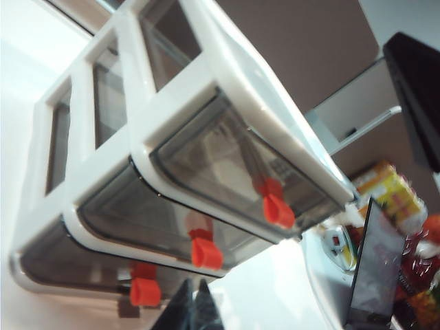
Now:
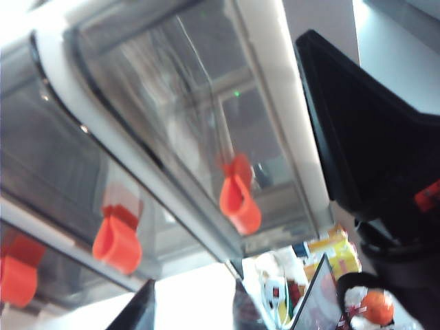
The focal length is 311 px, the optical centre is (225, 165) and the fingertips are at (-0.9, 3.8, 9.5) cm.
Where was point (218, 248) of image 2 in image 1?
[273, 236]
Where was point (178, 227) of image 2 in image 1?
[239, 230]
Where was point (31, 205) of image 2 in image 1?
[142, 244]
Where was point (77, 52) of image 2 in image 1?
[157, 160]
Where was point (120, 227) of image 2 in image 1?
[204, 243]
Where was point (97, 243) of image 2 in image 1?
[193, 258]
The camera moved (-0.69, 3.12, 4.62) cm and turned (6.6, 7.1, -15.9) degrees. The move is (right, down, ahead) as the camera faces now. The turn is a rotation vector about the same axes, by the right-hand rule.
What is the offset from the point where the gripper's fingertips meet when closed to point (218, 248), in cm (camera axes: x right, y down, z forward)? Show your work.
Match in image 1: (273, 236)
Lens distortion: small
With the camera's turn undone = (273, 236) rotated by (-6.6, -7.1, 15.9) degrees = (209, 279)
Shift in y = 279 - 248 = 31 px
Pixels from centre = 279 - 165 = 114 px
Depth = (focal length · move down - pixels from centre · move ahead) / shift = (311 · 3.12 - 114 · 4.62) / 31 = (970.32 - 526.68) / 31 = 443.64 / 31 = 14.3 cm
Right of the camera = (x - centre x) · depth / focal length = (218 - 225) · 14.3 / 311 = -0.3 cm
Down from the camera = (y - centre y) · depth / focal length = (248 - 165) · 14.3 / 311 = 3.8 cm
From the fingertips = (right, down, depth) - fingertips = (-0.3, 3.8, 14.3) - (-0.9, 3.8, 9.5) = (0.6, 0.0, 4.8) cm
Between the fingers? no
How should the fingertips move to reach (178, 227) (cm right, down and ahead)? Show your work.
Match in image 1: (239, 230)
Lens distortion: small
With the camera's turn undone = (239, 230) rotated by (-6.6, -7.1, 15.9) degrees = (177, 265)
Shift in y = 265 - 227 = 38 px
Pixels from centre = 265 - 165 = 100 px
Depth = (focal length · move down - pixels from centre · move ahead) / shift = (311 · 3.12 - 100 · 4.62) / 38 = (970.32 - 462) / 38 = 508.32 / 38 = 13.4 cm
Right of the camera = (x - centre x) · depth / focal length = (178 - 225) · 13.4 / 311 = -2.0 cm
Down from the camera = (y - centre y) · depth / focal length = (227 - 165) · 13.4 / 311 = 2.7 cm
From the fingertips = (right, down, depth) - fingertips = (-2.0, 2.7, 13.4) - (-0.9, 3.8, 9.5) = (-1.1, -1.1, 3.9) cm
Between the fingers? no
